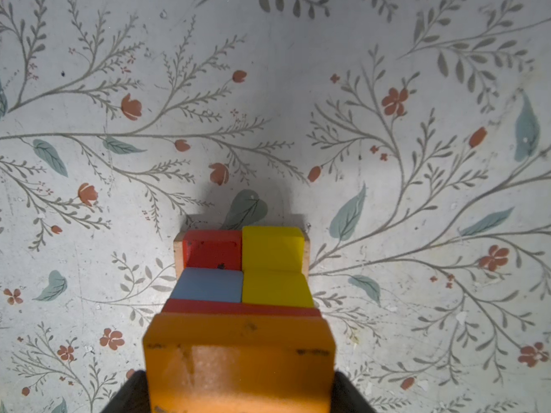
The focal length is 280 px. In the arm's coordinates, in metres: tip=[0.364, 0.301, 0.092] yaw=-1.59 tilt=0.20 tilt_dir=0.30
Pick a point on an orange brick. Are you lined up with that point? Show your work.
Orange brick: pixel (240, 369)
Spot straight below the gripper: (237, 387)
Offset right in the image ~ 0.001 m
Offset up in the image ~ 0.011 m
Image right, in the arm's axes = (cos(yaw), sin(yaw)) = (cos(-1.59), sin(-1.59)) = (-0.019, -1.000)
Image up, in the arm's axes = (-sin(yaw), cos(yaw)) = (1.000, -0.019)
Move = offset right * image right + offset up * image up = 0.001 * (-0.019, -1.000) + 0.011 * (1.000, -0.019) = (0.011, -0.001) m
New position = tip + move = (0.364, 0.301) + (0.011, -0.001) = (0.375, 0.300) m
Length of the move = sqrt(0.011**2 + (-0.001)**2) = 0.011 m
Lined up (within 0.02 m)? 0.011 < 0.02, so yes
